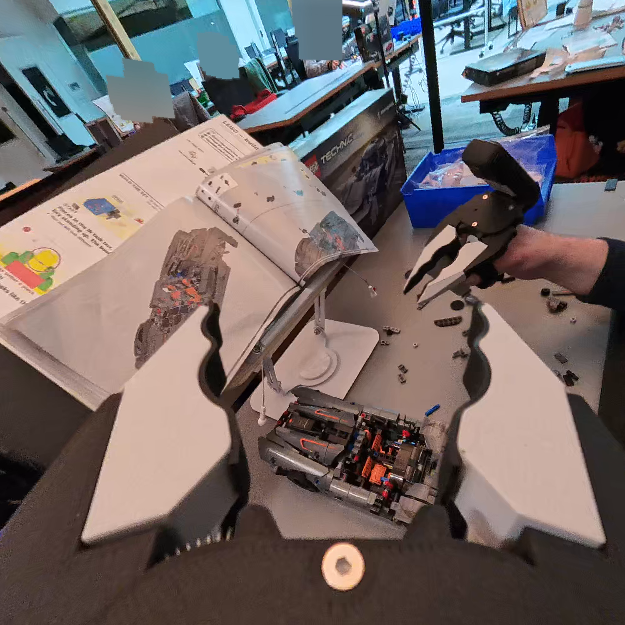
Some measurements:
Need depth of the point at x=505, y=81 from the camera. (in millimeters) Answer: The point at x=505, y=81 sits about 1563 mm away.
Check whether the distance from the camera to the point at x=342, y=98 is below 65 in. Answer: No
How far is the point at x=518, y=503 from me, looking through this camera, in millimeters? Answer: Somewhere near 55 mm.
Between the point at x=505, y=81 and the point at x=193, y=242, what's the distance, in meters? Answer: About 1.843 m.
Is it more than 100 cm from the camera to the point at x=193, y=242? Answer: No
